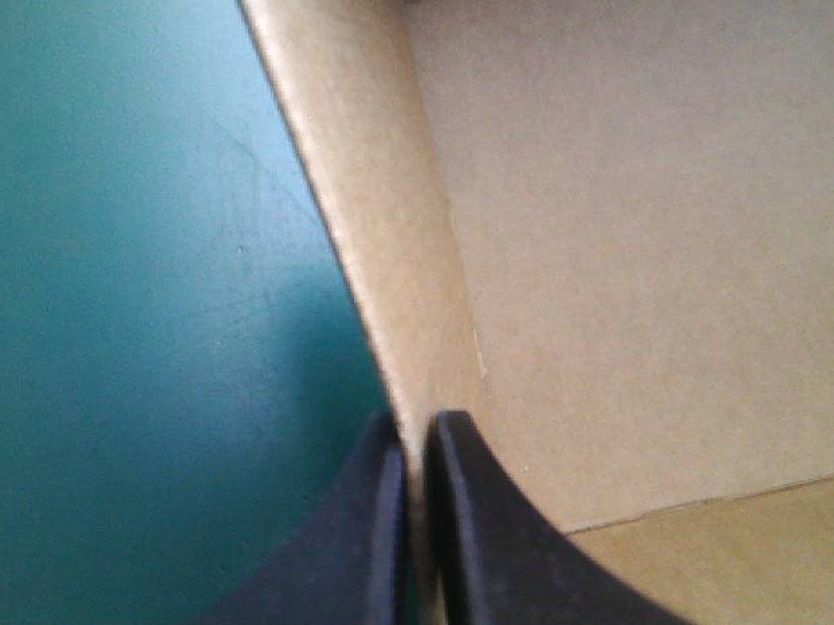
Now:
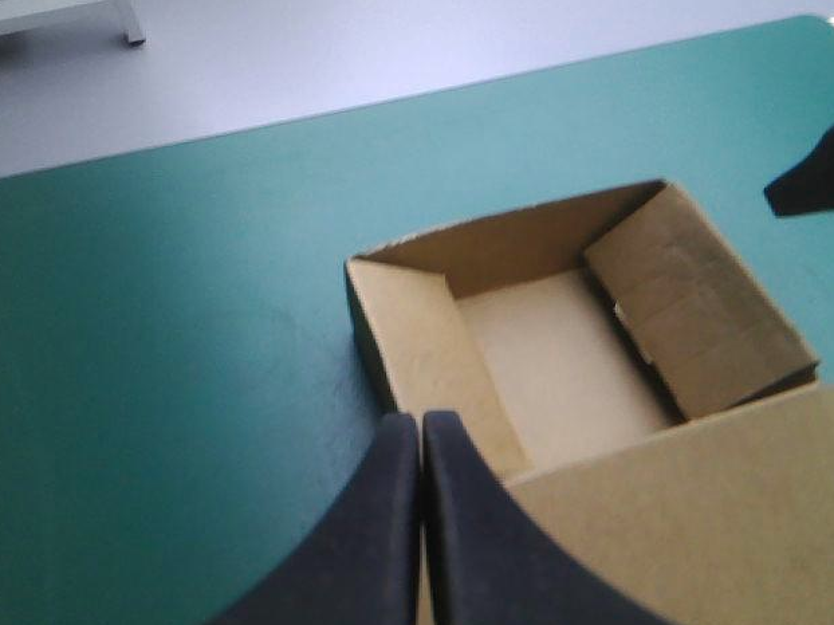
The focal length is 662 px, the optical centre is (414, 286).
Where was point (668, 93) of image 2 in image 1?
out of view
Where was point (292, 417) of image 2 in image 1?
[227, 358]
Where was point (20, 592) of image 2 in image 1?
out of view
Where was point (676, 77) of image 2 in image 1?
out of view
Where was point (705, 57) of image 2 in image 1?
out of view
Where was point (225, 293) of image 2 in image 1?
[109, 96]
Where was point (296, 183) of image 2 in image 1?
out of view
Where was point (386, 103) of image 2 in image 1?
out of view
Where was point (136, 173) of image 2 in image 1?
out of view
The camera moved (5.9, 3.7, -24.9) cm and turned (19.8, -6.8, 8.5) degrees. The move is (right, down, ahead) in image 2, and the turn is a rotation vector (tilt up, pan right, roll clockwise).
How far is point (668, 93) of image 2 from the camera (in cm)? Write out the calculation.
Same point in image 1: out of view, so can't triangulate
Depth by eye ≈ 74.3 cm
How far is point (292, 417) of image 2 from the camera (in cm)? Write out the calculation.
Same point in image 1: (227, 358)
Lens distortion: small
Corrected for the turn = (227, 358) rotated by (-19.8, 6.8, -8.5) degrees = (326, 628)
Disparity in y = 628 − 417 = 211 px
Pixels from centre = 628 − 286 = 342 px
Depth = (focal length × move down − pixels from centre × move ahead) / disparity = (662 × 3.7 − 342 × (-24.9)) / 211 = (2449.4 − (-8515.8)) / 211 = 10965.2 / 211 = 52.0 cm
